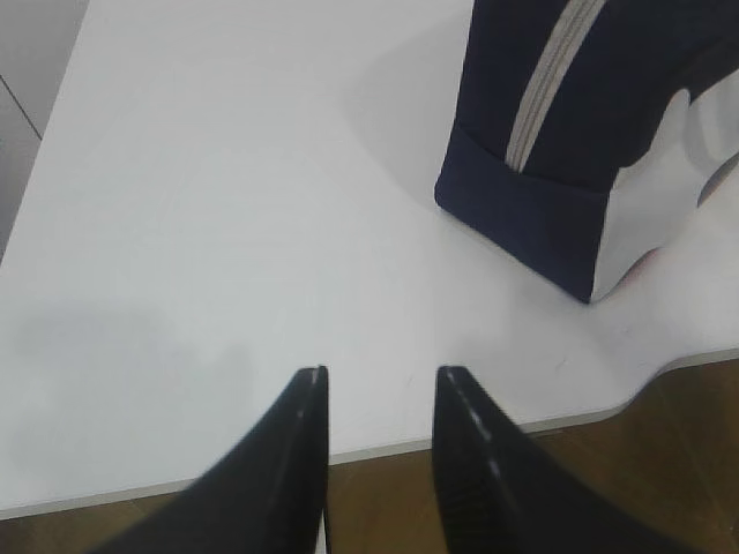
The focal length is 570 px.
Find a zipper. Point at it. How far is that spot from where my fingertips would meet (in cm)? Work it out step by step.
Where the fingertips would meet: pixel (380, 407), depth ≈ 12.0 cm
Zipper: pixel (547, 66), depth ≈ 28.2 cm
Forward = object depth - fingertip depth = 28.2 - 12.0 = 16.2 cm
Right of the fingertips ≈ 8.6 cm
Down from the fingertips ≈ -12.6 cm
Distance = √(forward² + right² + down²) = √(16.2² + 8.6² + (-12.6)²) = 22.3 cm
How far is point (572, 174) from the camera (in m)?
0.320
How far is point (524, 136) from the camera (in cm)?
31.9
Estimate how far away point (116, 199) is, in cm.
49.0
